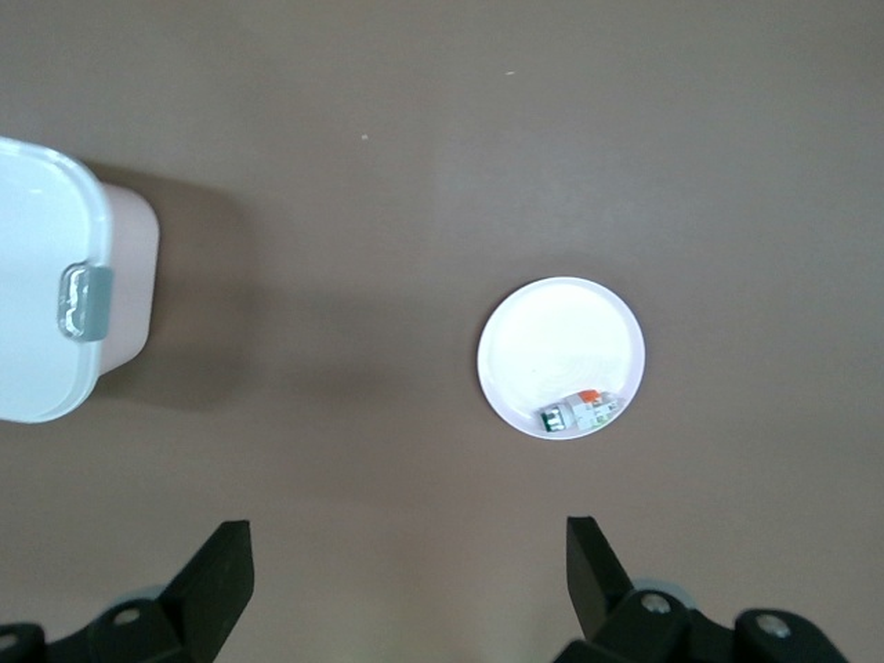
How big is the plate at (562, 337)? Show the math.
True size ≈ 18.5 cm
Opposite edges: (478, 358), (644, 358)
Apparent size = 644 − 478 = 166 px
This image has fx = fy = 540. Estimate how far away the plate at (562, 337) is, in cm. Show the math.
Depth = focal length × true size ÷ apparent size = 540 × 18.5 ÷ 166 = 60.2 cm
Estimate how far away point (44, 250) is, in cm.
44.5
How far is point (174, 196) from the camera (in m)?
0.59
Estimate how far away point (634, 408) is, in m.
0.62
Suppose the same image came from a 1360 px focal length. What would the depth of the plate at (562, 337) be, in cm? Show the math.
Depth = focal length × true size ÷ apparent size = 1360 × 18.5 ÷ 166 = 151.6 cm
